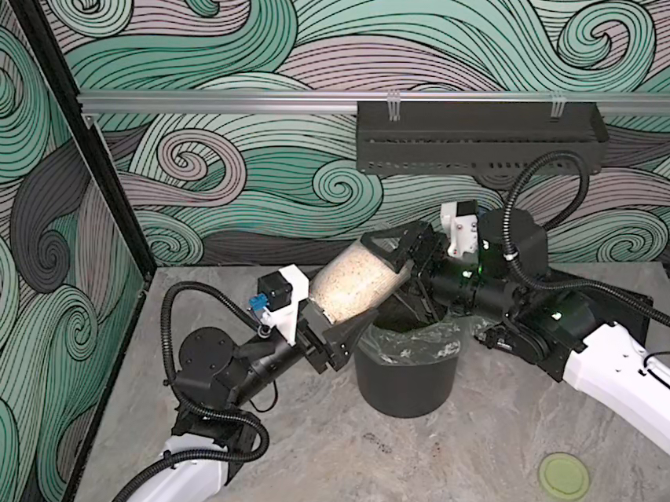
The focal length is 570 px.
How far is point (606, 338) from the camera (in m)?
0.543
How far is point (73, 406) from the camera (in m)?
1.001
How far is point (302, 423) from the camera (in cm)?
99.6
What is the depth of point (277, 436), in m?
0.986
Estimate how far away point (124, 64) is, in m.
0.938
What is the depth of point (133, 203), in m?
1.144
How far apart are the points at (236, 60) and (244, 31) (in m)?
0.050
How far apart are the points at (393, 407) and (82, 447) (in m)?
0.557
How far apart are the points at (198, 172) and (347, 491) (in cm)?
66.2
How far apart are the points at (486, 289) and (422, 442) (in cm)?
43.7
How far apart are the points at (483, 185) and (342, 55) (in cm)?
36.8
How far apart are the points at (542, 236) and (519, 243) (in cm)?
2.6
